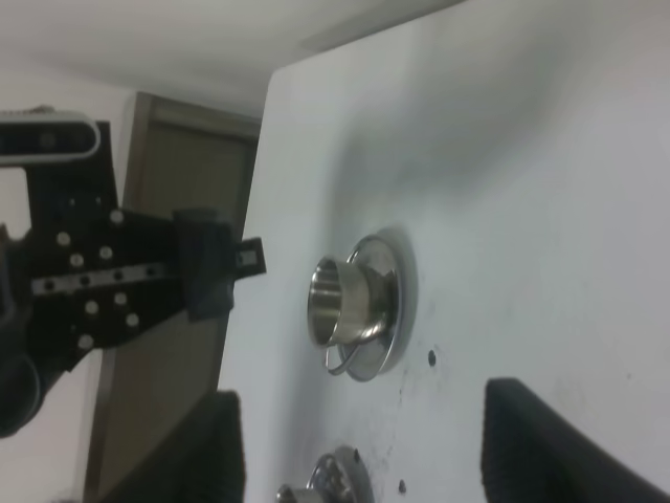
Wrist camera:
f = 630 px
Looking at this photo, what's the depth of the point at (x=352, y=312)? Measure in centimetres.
about 39.7 centimetres
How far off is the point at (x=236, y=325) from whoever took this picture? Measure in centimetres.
about 81.4 centimetres
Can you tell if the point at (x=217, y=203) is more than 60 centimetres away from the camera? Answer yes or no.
yes
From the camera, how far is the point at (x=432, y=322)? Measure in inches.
about 14.0 inches
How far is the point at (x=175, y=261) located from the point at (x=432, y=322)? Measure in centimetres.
about 14.7 centimetres
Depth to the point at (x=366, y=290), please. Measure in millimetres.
about 396 millimetres
